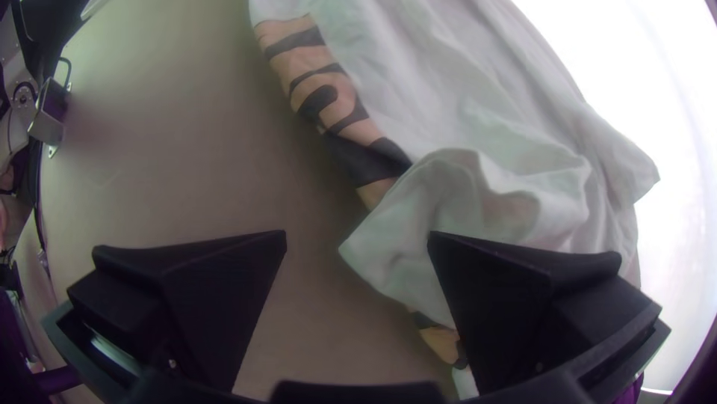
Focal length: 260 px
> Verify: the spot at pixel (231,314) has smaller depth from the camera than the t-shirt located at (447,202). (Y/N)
Y.
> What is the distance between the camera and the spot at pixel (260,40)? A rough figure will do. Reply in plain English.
Its depth is about 0.18 m.
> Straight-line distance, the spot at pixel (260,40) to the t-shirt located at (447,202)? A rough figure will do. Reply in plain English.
roughly 0.18 m
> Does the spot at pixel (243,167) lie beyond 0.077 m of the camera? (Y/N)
Y.
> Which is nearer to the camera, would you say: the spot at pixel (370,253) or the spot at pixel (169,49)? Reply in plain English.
It's the spot at pixel (370,253).
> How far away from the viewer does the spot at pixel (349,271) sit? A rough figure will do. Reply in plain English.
Its depth is about 0.16 m.
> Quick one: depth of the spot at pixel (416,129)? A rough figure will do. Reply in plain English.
Close to 0.18 m.
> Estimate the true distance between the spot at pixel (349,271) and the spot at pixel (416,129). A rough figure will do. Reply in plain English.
Best guess: 0.11 m.
